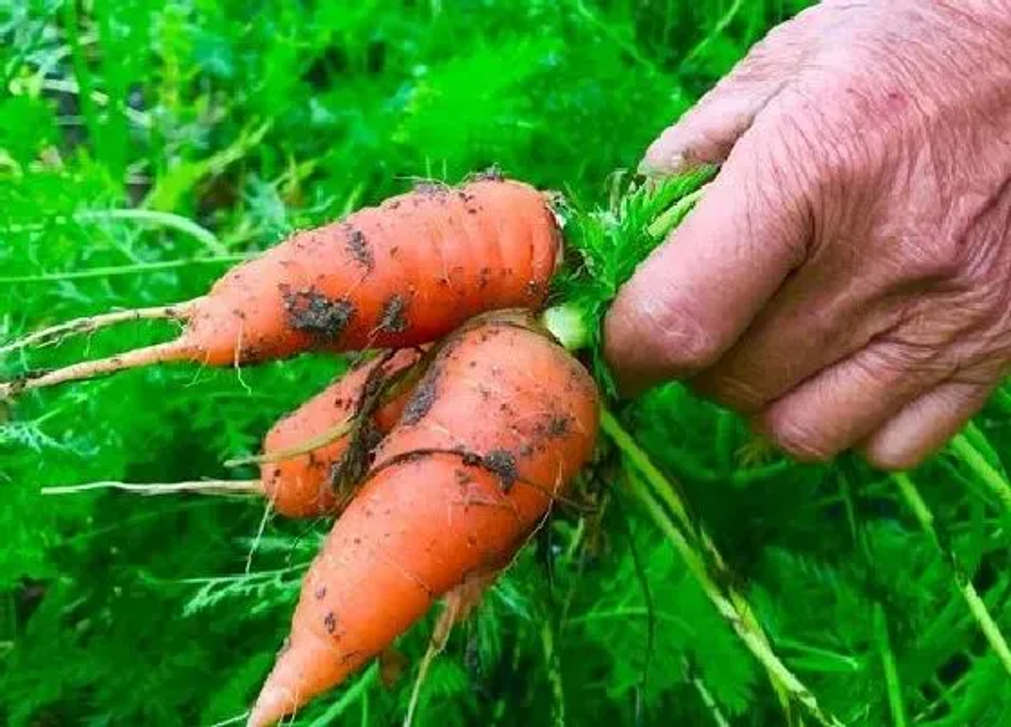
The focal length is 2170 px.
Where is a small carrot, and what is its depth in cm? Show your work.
Pixel: (311, 442)
Endpoints: (47, 493), (408, 395)
Size in the image = sqrt((408 - 47)^2 + (493 - 395)^2) = 374 px
Actual size: about 7.2 cm
Depth = focal length * actual size / size in the image = 2170 * 7.2 / 374 = 41.8 cm
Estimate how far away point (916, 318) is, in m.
0.40
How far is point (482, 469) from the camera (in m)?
0.39
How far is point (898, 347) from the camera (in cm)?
40.3
